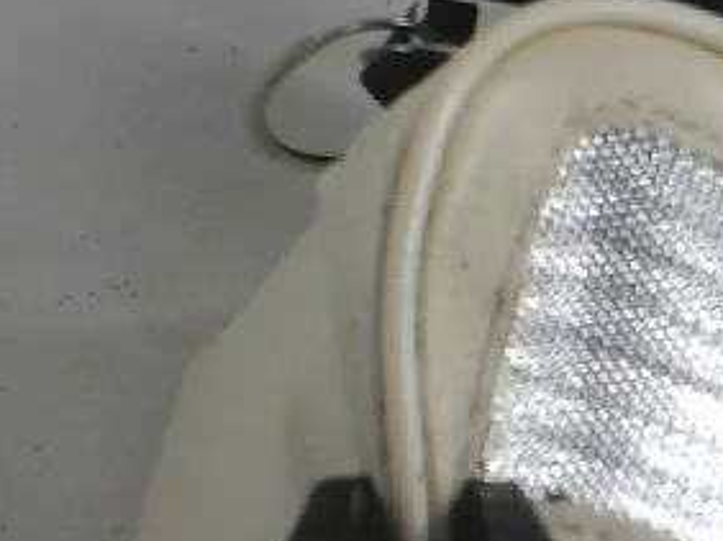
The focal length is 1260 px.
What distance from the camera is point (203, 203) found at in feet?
0.882

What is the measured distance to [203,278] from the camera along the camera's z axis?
0.265 meters

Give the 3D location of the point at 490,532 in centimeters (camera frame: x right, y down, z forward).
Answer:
(1.1, 2.2, 10.5)

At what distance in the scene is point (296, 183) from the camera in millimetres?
276

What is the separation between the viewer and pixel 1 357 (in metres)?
0.252

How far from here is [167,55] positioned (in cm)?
27.5

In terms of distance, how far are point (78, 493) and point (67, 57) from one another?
9.2 cm

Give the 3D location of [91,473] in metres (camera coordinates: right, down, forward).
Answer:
(-0.053, 0.040, 0.250)

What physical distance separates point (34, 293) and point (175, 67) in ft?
0.190

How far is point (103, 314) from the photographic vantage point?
258mm

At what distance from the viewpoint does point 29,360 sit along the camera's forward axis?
0.253 meters

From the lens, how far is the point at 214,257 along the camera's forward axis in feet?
0.874

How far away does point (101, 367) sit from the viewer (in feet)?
0.838

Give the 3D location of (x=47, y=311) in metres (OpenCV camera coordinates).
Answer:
(-0.063, 0.008, 0.256)
